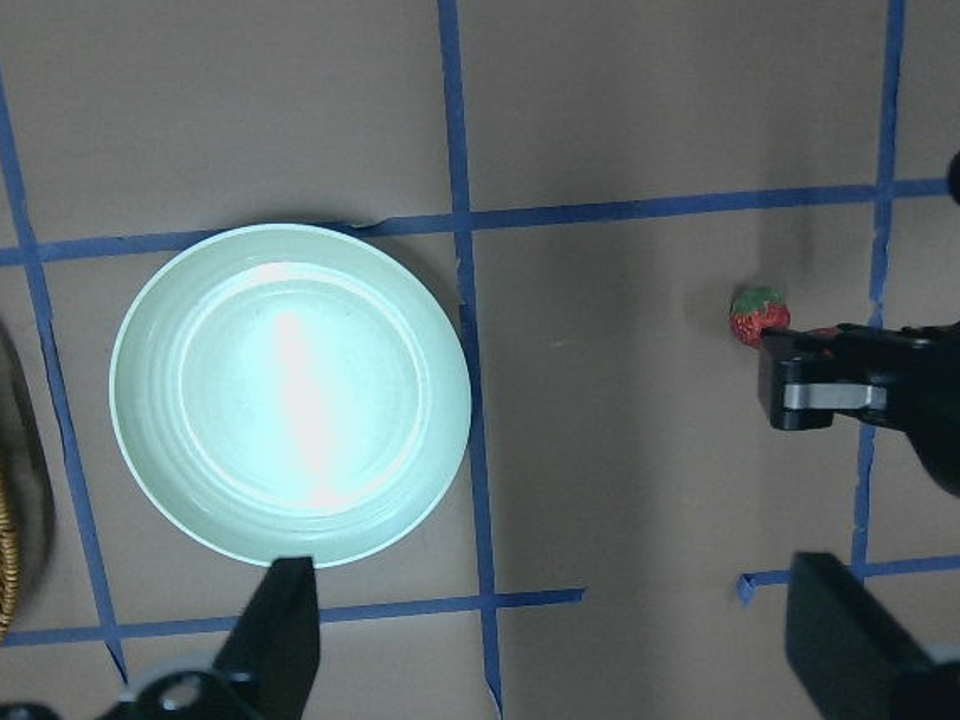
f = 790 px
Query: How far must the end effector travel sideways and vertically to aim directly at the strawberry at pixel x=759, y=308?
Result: 12.7 centimeters right and 2.4 centimeters up, roughly.
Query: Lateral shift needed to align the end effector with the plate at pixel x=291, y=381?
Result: 13.4 centimeters left or so.
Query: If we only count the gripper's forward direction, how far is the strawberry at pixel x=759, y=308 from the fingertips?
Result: 28.5 centimeters ahead.
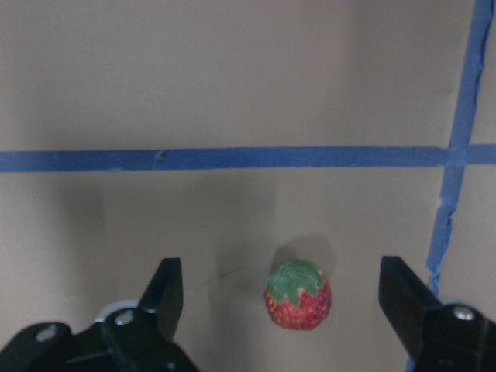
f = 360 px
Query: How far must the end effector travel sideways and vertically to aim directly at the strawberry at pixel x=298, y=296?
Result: 0.8 centimeters right and 1.0 centimeters down, roughly.
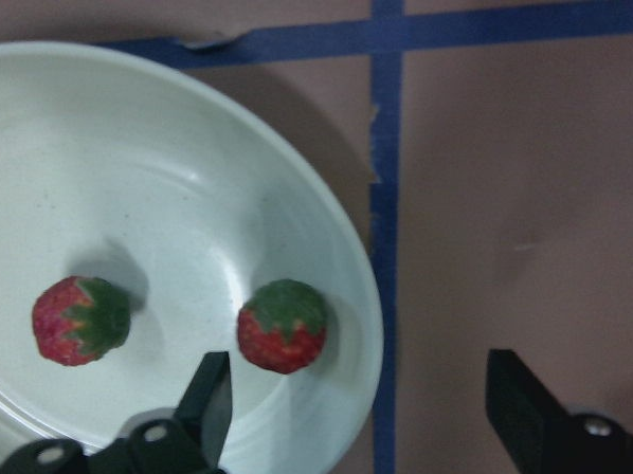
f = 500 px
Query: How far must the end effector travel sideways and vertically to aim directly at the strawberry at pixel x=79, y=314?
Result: 9.2 centimeters left and 1.7 centimeters up, roughly.
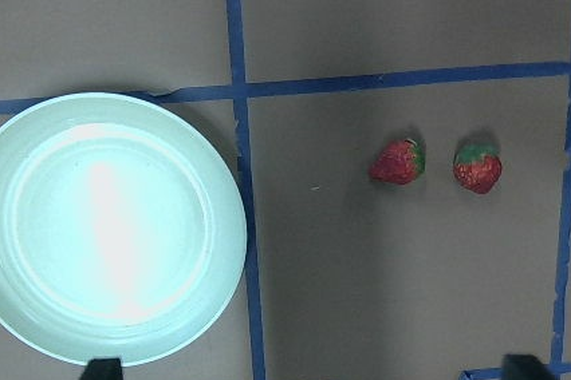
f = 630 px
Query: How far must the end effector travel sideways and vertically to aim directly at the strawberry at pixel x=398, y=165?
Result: 7.3 centimeters right and 2.1 centimeters up, roughly.
